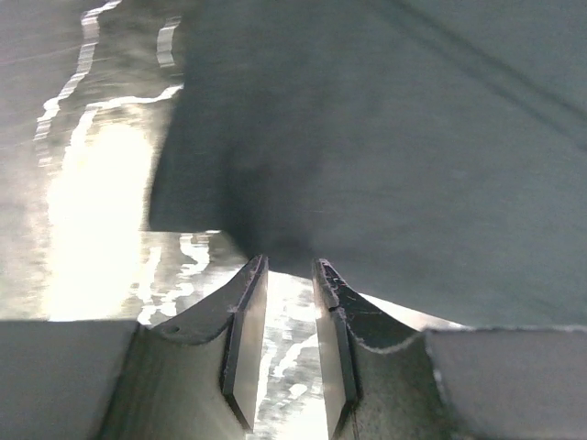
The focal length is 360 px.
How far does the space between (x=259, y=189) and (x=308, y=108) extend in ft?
0.13

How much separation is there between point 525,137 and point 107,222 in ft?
0.66

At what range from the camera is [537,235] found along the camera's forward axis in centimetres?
19.7

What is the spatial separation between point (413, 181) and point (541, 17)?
92 mm

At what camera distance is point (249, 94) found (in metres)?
0.15

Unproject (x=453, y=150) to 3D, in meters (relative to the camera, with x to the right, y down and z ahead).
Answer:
(0.076, -0.035, 0.171)

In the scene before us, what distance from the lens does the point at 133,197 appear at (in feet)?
0.49

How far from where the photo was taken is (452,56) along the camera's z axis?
0.517 ft

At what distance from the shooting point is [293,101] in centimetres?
15.0

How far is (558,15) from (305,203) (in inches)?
5.66

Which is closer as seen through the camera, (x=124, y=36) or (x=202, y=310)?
(x=202, y=310)

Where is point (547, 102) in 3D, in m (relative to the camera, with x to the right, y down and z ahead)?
(0.124, -0.059, 0.173)

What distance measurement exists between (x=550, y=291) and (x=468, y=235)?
7.5cm

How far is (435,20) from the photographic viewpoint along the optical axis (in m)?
0.15

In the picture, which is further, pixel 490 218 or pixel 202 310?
pixel 490 218

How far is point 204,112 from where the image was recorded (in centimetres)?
14.5

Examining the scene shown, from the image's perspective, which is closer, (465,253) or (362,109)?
(362,109)

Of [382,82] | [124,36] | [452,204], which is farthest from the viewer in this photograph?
[452,204]

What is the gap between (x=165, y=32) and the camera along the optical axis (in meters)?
0.13

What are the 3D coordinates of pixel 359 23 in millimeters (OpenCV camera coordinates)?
(26, -82, 146)

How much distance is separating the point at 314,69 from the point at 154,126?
6.9 cm

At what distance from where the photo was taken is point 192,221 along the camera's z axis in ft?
0.52

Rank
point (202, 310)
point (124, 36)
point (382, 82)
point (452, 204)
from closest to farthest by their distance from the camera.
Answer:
point (202, 310), point (124, 36), point (382, 82), point (452, 204)
